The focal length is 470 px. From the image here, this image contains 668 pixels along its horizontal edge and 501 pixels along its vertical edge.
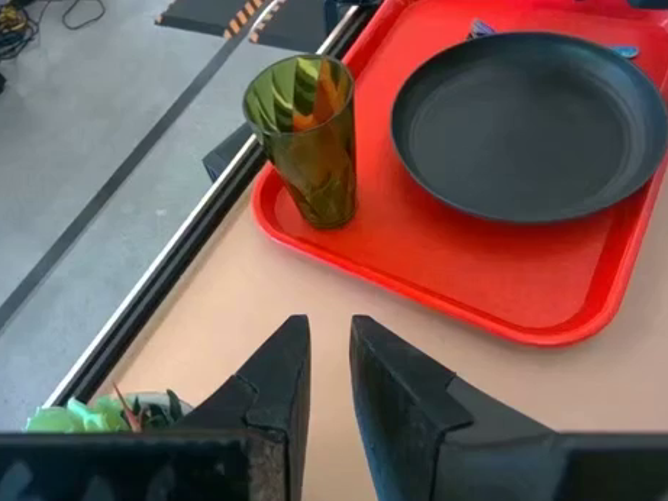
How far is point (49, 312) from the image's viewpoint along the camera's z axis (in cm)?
155.1

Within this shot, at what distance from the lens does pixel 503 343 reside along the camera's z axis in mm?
415

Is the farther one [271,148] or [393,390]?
[271,148]

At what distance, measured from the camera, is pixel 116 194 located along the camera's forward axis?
70.47 inches

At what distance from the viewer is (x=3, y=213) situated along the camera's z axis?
185.6 cm

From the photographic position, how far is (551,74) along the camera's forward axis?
0.541 metres

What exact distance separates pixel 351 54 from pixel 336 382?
0.412 meters

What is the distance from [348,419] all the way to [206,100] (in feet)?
6.112

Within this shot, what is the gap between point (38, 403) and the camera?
137.9 cm

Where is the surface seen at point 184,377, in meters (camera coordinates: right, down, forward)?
(-0.146, 0.123, 0.442)

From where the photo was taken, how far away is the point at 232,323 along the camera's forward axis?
46.3 centimetres

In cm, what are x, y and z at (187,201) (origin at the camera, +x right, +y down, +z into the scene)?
(-54.6, -18.0, 169.8)

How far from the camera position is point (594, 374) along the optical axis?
0.394 m

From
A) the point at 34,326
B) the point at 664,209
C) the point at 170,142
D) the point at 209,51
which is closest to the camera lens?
the point at 664,209

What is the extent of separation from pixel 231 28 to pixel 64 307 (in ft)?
5.120

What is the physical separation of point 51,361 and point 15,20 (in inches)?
94.09

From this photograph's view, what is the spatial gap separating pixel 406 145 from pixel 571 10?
11.37 inches

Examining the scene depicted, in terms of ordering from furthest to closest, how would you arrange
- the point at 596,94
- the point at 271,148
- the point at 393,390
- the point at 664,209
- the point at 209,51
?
the point at 209,51
the point at 596,94
the point at 664,209
the point at 271,148
the point at 393,390

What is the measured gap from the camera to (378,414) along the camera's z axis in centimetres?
8.3

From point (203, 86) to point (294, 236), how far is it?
1.804 metres

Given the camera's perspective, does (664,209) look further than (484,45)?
No

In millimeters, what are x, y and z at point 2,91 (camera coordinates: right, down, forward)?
(-1777, -852, 2333)
